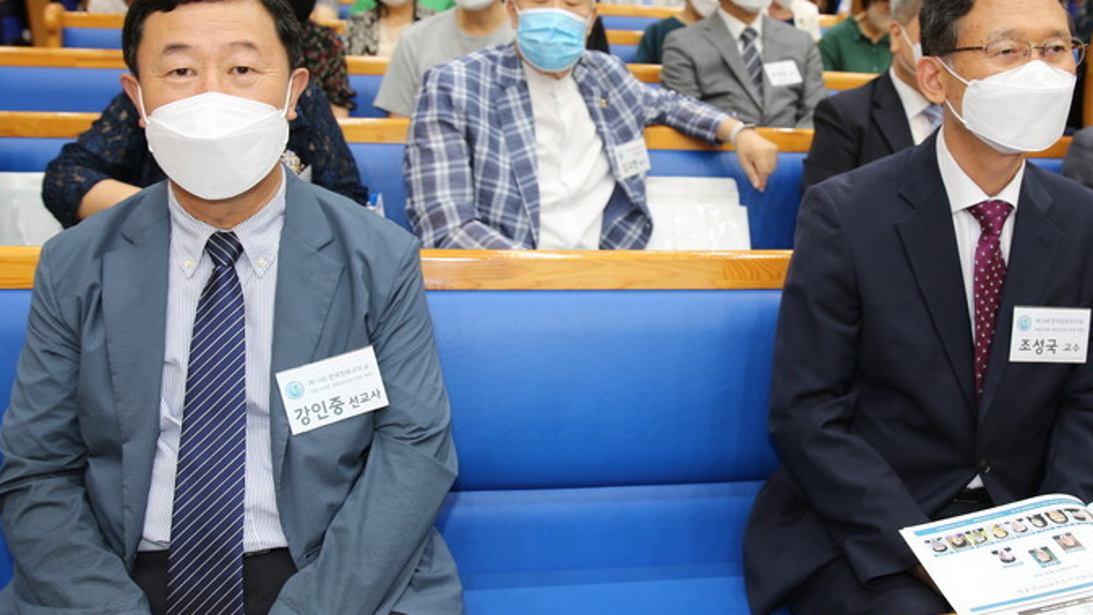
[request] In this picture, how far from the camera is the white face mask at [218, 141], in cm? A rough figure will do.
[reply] 104
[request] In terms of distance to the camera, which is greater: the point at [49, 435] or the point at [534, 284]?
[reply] point at [534, 284]
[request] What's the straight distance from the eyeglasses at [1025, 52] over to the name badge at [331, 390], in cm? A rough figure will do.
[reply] 81
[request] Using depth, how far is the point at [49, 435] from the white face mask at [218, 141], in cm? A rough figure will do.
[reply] 31
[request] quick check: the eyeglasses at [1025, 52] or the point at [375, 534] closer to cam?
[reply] point at [375, 534]
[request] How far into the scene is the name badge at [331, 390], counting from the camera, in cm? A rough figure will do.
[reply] 107
